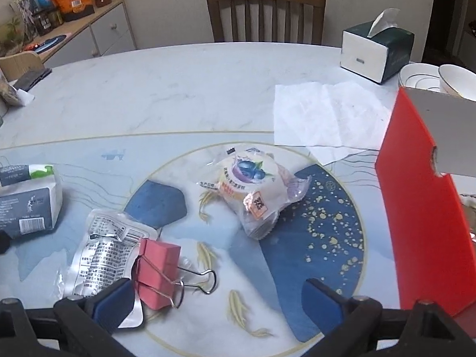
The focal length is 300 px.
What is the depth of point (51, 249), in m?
0.292
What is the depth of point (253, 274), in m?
0.254
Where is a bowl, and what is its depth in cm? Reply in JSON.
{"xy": [458, 82], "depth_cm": 29.4}
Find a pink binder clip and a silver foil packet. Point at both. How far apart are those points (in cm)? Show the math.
Pink binder clip: at (157, 271), depth ≈ 22.2 cm
Silver foil packet: at (101, 251), depth ≈ 23.9 cm
Difference in the image plane ≈ 5.4 cm
Depth difference = 23.9 - 22.2 = 1.7 cm
Straight-line distance = √(difference in the image plane² + depth difference²) = √(5.4² + 1.7²) = 5.7 cm
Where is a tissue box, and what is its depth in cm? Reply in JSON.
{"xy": [374, 50], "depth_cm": 37.9}
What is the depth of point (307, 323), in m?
0.222
